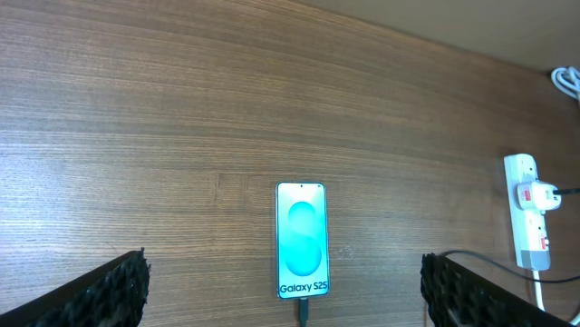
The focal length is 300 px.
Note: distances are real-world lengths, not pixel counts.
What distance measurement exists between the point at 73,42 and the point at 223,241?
295mm

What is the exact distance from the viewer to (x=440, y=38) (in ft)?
1.828

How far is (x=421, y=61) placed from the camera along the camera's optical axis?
1.758 ft

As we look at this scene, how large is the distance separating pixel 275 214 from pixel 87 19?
0.334 m

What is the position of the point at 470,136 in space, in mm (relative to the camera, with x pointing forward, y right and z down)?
(542, 335, -52)

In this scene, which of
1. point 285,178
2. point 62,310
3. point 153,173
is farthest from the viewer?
point 285,178

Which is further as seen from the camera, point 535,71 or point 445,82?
point 535,71

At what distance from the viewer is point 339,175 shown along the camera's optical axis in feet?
1.410

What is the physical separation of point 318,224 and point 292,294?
93 millimetres

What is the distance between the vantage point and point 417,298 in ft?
1.423

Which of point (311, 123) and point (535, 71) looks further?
point (535, 71)

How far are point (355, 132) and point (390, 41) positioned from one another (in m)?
0.195

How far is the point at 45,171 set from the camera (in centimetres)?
30.9

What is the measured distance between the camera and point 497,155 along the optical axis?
557mm

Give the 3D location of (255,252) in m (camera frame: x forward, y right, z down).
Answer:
(0.367, -0.044, 0.109)

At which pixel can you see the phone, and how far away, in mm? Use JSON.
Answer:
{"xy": [302, 240], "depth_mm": 383}

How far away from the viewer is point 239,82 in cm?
40.6

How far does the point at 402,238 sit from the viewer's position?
1.463ft
